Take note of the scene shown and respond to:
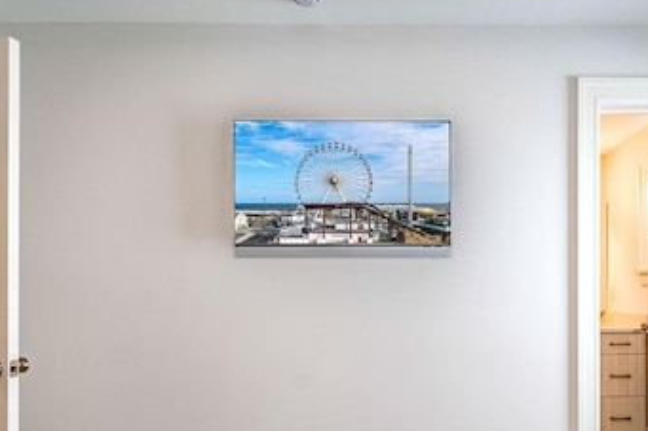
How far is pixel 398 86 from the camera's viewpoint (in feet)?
8.25

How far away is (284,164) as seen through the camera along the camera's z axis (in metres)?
2.45

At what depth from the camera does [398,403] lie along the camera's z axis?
232 cm

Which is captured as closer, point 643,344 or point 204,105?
point 204,105

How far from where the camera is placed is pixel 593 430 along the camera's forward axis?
2.20 m

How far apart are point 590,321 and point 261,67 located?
75.9 inches

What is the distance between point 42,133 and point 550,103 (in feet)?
7.68

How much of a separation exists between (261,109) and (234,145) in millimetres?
220

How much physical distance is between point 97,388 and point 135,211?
830 millimetres

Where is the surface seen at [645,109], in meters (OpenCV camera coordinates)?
(1.52, -0.50, 2.43)

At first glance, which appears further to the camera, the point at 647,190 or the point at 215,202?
the point at 647,190

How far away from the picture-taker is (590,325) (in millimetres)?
2275

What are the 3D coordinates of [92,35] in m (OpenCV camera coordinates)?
(-1.04, -0.80, 2.64)

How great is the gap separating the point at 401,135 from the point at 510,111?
532 millimetres

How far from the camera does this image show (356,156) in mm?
2427

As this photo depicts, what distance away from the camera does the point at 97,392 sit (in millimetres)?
2418

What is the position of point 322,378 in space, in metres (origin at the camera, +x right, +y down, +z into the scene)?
(0.00, 0.76, 2.36)

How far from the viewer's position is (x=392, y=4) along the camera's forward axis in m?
2.37

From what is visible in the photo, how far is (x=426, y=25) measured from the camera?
8.30 ft

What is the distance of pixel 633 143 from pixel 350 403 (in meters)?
3.06

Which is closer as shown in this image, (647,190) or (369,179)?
(369,179)
